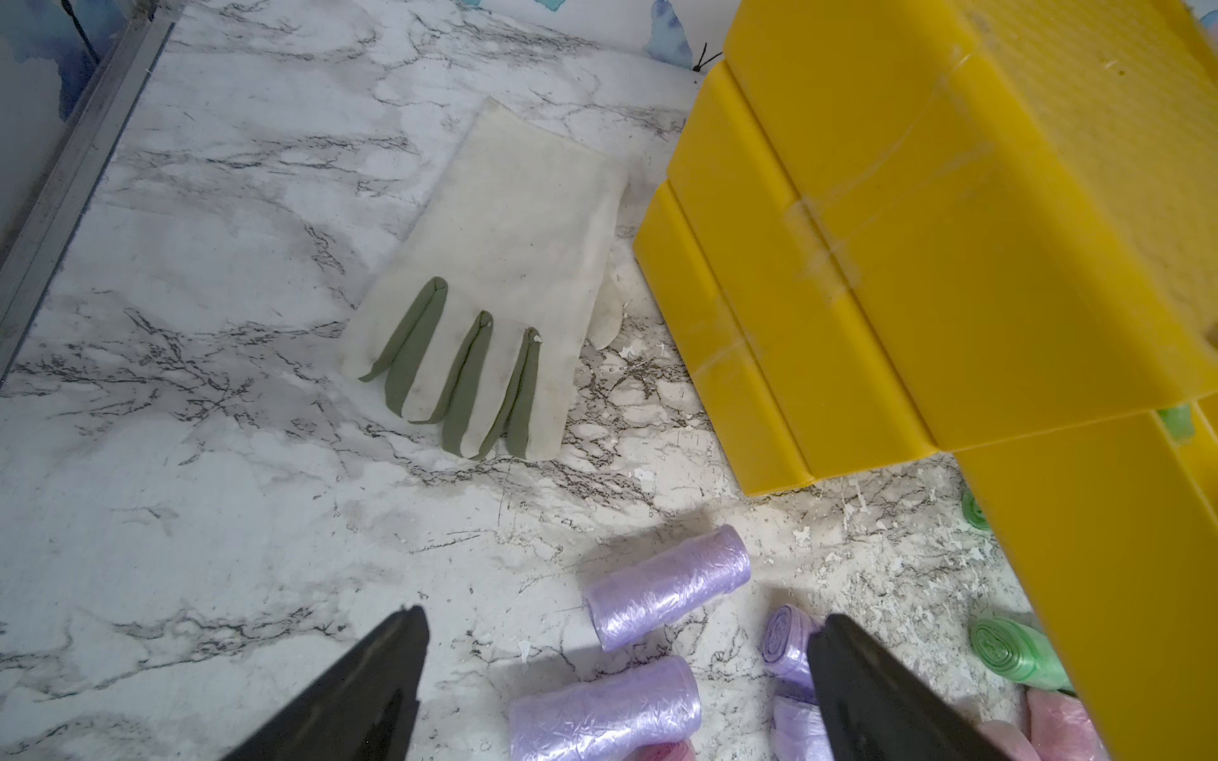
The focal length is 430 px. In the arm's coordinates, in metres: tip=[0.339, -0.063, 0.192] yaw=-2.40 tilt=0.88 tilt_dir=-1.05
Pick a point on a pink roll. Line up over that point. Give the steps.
Pink roll: pixel (1000, 727)
Where the gripper would land: (536, 592)
Offset right in the picture: about 0.316 m
Offset up in the picture: about -0.081 m
Picture right, in the arm's axes = (cos(yaw), sin(yaw)) = (cos(-2.40), sin(-2.40)) = (-0.737, -0.675)
Picture up, in the arm's axes = (-sin(yaw), cos(yaw)) = (0.675, -0.737)
Move = offset right * picture right + offset up * picture up = 0.316 * (-0.737, -0.675) + (-0.081) * (0.675, -0.737) = (-0.288, -0.154) m
New position = tip + move = (0.339, -0.063) + (-0.288, -0.154) = (0.051, -0.217) m
Distance to move = sqrt((-0.288)^2 + (-0.154)^2) = 0.327 m
Lined up to begin with (within 0.02 m)? 0.327 >= 0.02, so no
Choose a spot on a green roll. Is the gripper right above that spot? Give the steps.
Green roll: pixel (1012, 648)
Where the gripper would land: (536, 592)
Offset right in the picture: about 0.326 m
Offset up in the picture: about -0.035 m
Picture right, in the arm's axes = (cos(yaw), sin(yaw)) = (cos(-2.40), sin(-2.40)) = (-0.737, -0.675)
Picture up, in the arm's axes = (-sin(yaw), cos(yaw)) = (0.675, -0.737)
Move = offset right * picture right + offset up * picture up = 0.326 * (-0.737, -0.675) + (-0.035) * (0.675, -0.737) = (-0.264, -0.194) m
New position = tip + move = (0.339, -0.063) + (-0.264, -0.194) = (0.075, -0.257) m
Distance to move = sqrt((-0.264)^2 + (-0.194)^2) = 0.328 m
Lined up (within 0.02 m)? 0.328 >= 0.02, so no
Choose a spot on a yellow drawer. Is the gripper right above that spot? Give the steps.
Yellow drawer: pixel (733, 392)
Where the gripper would land: (536, 592)
Offset right in the picture: about 0.113 m
Offset up in the picture: about 0.112 m
Picture right, in the arm's axes = (cos(yaw), sin(yaw)) = (cos(-2.40), sin(-2.40)) = (-0.737, -0.675)
Picture up, in the arm's axes = (-sin(yaw), cos(yaw)) = (0.675, -0.737)
Move = offset right * picture right + offset up * picture up = 0.113 * (-0.737, -0.675) + 0.112 * (0.675, -0.737) = (-0.008, -0.159) m
New position = tip + move = (0.339, -0.063) + (-0.008, -0.159) = (0.331, -0.222) m
Distance to move = sqrt((-0.008)^2 + (-0.159)^2) = 0.159 m
Lined up (within 0.02 m)? 0.159 >= 0.02, so no
